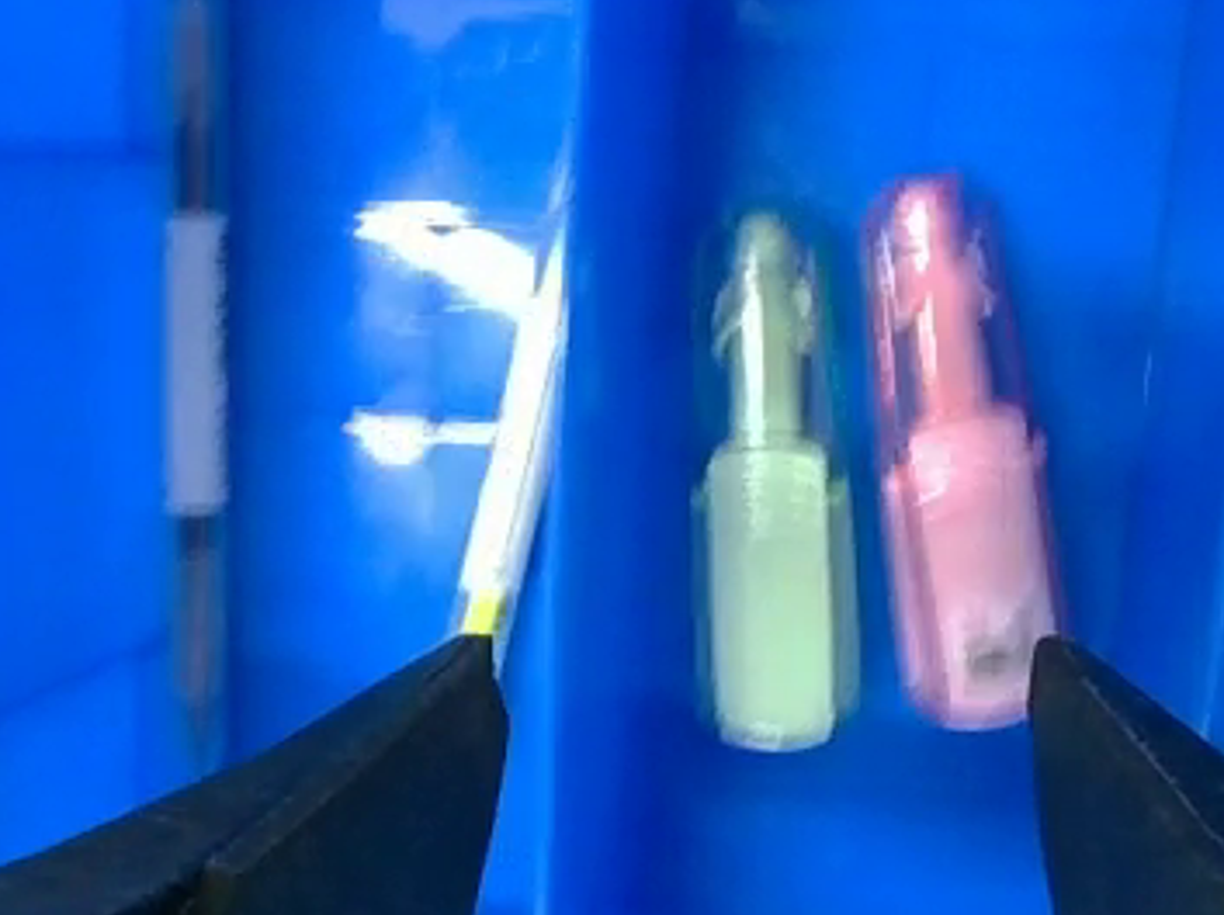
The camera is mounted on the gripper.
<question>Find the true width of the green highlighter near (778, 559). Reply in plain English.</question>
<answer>I'd estimate 21 mm.</answer>
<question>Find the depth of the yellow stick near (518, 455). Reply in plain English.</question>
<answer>The depth is 227 mm.</answer>
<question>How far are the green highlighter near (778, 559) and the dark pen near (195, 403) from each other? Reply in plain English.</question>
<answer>About 101 mm.</answer>
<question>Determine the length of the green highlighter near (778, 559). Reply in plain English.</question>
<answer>Estimated 84 mm.</answer>
